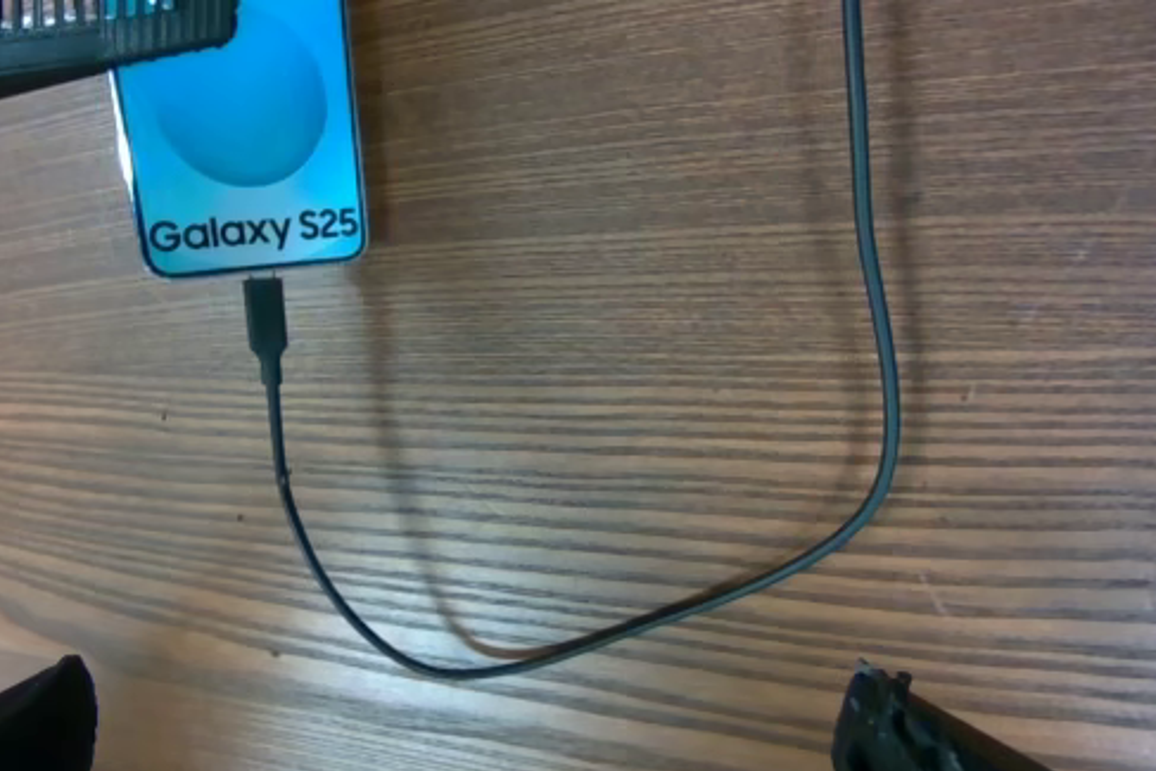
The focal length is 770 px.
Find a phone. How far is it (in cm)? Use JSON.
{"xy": [240, 110], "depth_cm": 23.3}
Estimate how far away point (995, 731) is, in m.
0.22
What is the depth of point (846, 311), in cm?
21.0
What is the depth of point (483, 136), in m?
0.24
